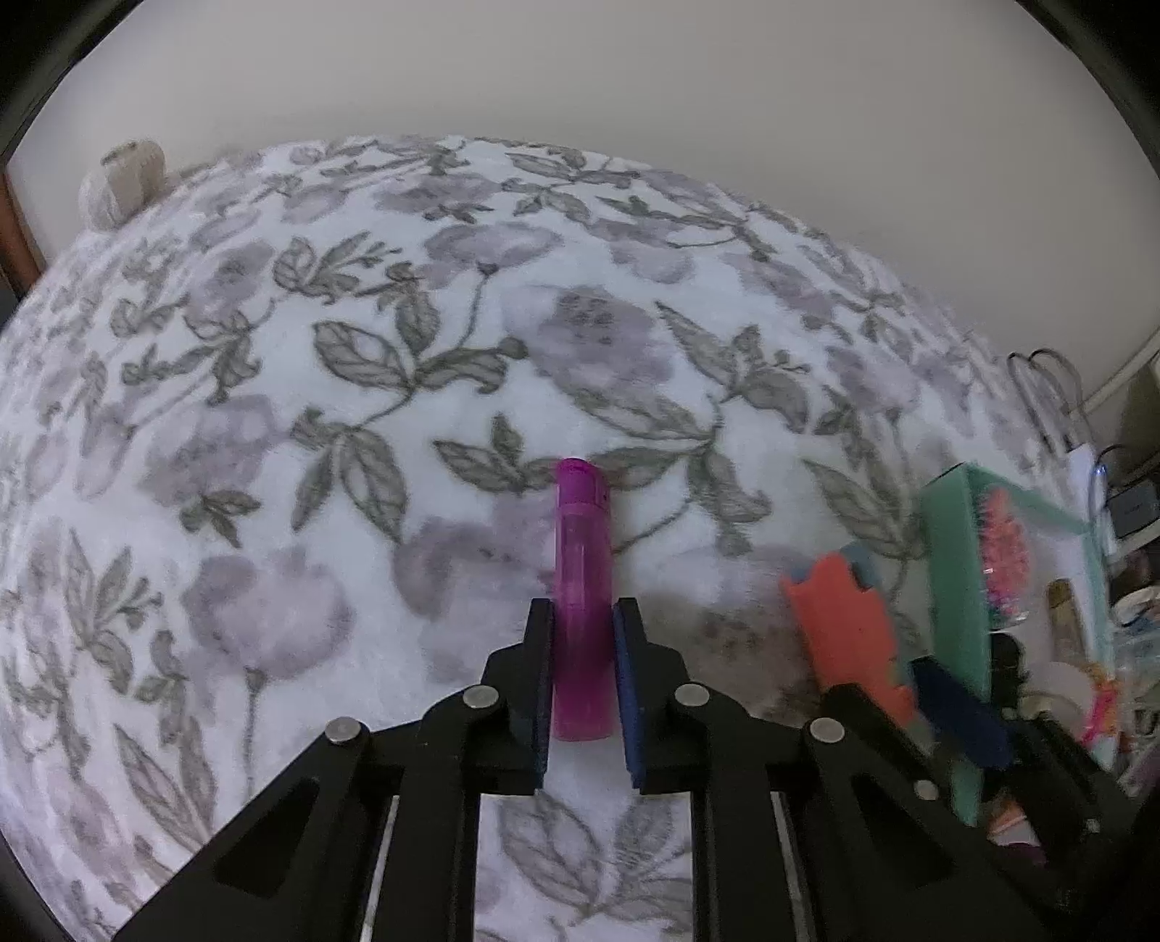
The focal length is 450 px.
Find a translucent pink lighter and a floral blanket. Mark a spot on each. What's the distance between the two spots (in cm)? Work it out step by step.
Translucent pink lighter: at (580, 536), depth ~ 12.6 cm
Floral blanket: at (290, 435), depth ~ 14.1 cm
Offset in the image plane ~ 11.3 cm
Depth offset = 14.1 - 12.6 = 1.5 cm
Straight-line distance = sqrt(offset in the image plane**2 + depth offset**2) = sqrt(11.3**2 + 1.5**2) = 11.4 cm
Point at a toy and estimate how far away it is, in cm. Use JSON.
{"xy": [844, 630], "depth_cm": 11.8}
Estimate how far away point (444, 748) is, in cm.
6.4
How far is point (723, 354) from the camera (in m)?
0.184
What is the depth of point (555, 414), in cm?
15.9
